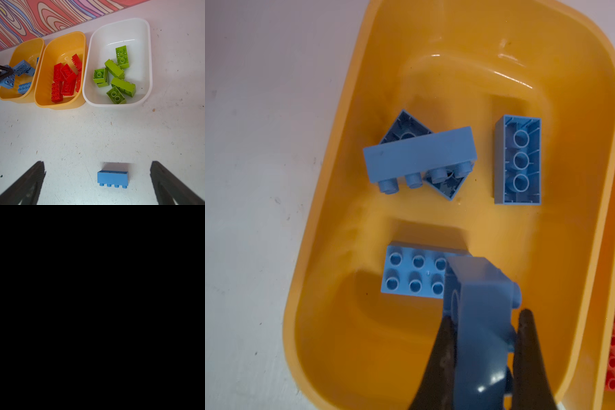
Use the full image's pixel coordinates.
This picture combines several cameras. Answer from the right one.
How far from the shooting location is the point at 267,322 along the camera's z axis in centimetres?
19.8

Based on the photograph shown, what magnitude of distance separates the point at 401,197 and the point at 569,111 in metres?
0.15

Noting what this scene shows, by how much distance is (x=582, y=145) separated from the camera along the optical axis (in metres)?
0.14

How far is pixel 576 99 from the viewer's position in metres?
0.15

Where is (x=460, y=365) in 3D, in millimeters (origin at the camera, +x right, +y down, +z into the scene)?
(17, 50, 75)

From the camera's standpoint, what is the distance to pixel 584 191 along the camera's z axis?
0.13 metres

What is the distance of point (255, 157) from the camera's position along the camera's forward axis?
0.20 meters

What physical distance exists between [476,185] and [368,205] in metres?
0.09

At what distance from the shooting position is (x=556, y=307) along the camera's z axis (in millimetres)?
138

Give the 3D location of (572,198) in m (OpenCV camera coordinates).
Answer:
(0.116, -0.004, 0.144)

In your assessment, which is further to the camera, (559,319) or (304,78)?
(304,78)

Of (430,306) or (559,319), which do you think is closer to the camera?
(559,319)

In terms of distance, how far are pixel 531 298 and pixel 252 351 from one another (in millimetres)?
213

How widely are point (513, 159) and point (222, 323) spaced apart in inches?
9.53

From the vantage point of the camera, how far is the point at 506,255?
18.3 centimetres

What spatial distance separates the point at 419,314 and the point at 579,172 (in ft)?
0.52

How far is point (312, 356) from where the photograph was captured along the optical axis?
13.6 centimetres

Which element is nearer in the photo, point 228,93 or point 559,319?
point 559,319

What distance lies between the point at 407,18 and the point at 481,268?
15.2 centimetres

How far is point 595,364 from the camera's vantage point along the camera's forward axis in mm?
122

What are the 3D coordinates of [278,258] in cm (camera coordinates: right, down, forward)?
(-9.5, 3.7, 19.8)
